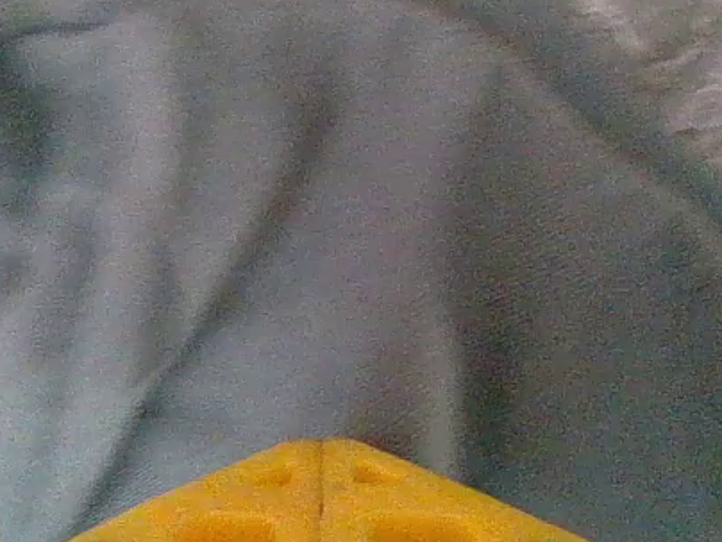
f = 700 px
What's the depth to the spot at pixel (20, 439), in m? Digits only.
0.128

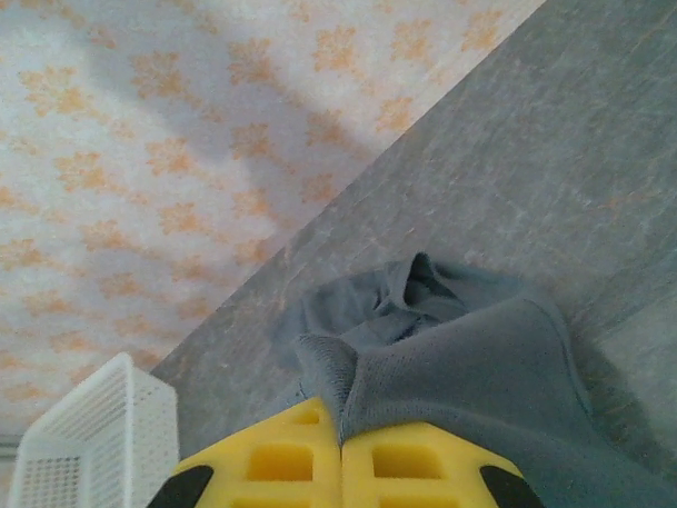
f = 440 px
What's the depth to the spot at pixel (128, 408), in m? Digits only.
0.592

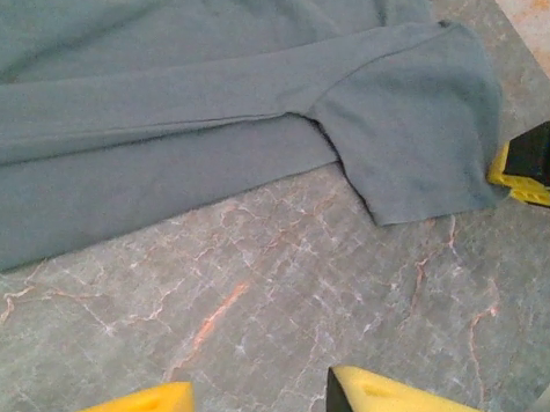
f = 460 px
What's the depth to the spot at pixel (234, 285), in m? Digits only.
0.288

